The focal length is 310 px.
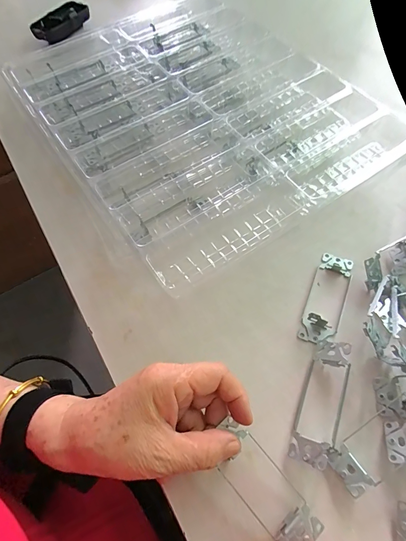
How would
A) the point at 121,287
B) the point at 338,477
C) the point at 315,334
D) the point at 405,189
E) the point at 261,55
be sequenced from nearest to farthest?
the point at 338,477 < the point at 315,334 < the point at 121,287 < the point at 405,189 < the point at 261,55

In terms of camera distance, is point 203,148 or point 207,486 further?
point 203,148

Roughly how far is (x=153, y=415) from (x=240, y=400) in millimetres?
67

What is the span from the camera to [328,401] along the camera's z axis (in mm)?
272

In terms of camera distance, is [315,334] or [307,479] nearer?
[307,479]

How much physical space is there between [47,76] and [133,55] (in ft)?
0.405

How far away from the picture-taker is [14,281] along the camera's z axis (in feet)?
3.738

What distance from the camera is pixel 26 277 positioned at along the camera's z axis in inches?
45.07

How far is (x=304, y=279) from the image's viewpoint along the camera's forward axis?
1.075 ft

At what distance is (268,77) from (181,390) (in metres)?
0.429

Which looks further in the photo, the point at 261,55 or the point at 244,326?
the point at 261,55

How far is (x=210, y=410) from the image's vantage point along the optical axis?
0.805ft

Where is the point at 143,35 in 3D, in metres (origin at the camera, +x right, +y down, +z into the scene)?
(-0.091, -0.358, 0.480)

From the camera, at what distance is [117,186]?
14.47 inches

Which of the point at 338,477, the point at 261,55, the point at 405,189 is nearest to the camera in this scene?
the point at 338,477

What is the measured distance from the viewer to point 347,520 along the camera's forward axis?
0.750ft

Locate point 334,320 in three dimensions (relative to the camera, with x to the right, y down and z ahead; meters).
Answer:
(0.134, 0.051, 0.307)

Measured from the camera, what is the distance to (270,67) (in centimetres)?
43.2

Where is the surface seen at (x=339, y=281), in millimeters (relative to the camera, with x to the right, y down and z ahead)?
(149, 12, 328)

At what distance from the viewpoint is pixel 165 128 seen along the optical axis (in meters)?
0.402

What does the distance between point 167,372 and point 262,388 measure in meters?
0.105

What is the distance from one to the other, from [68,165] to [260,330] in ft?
1.015

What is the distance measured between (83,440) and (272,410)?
0.157 m
